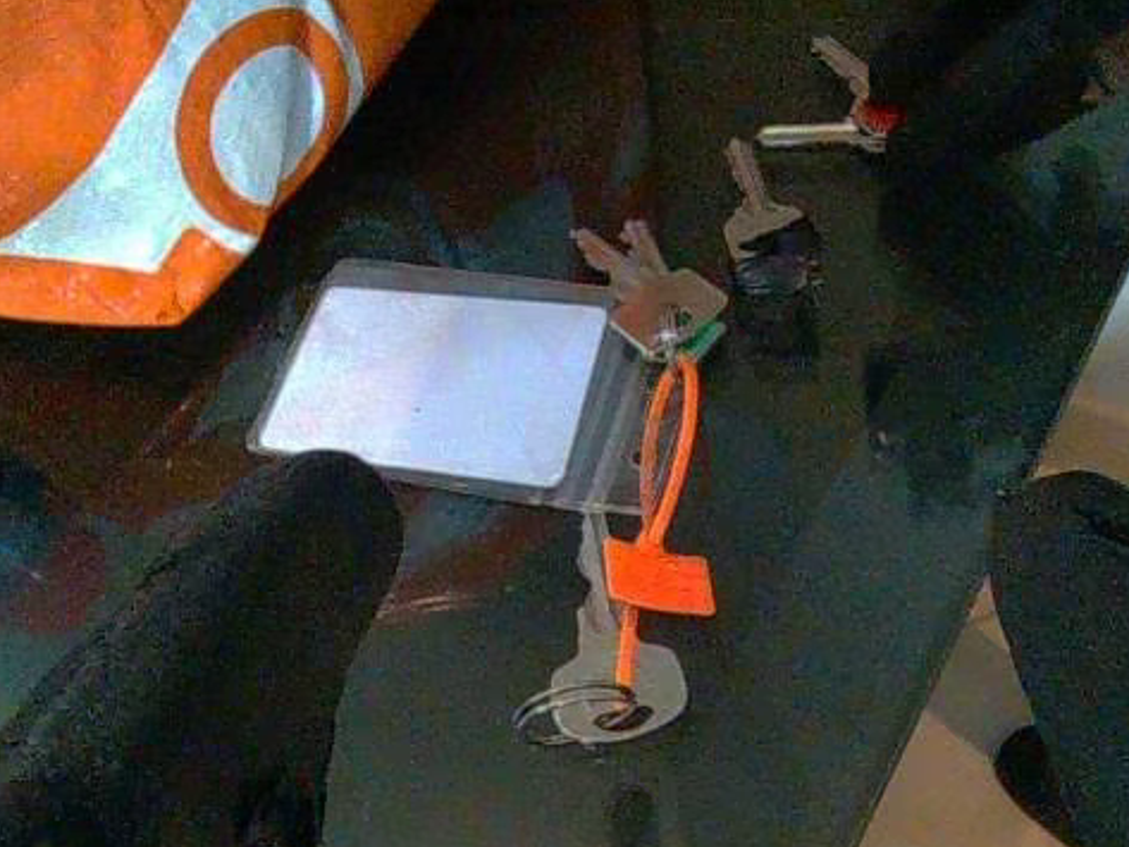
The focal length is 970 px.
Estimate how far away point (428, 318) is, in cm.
25.9
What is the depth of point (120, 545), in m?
0.25
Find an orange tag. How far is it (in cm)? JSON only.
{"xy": [652, 580], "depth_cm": 20.4}
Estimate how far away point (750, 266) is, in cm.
24.4
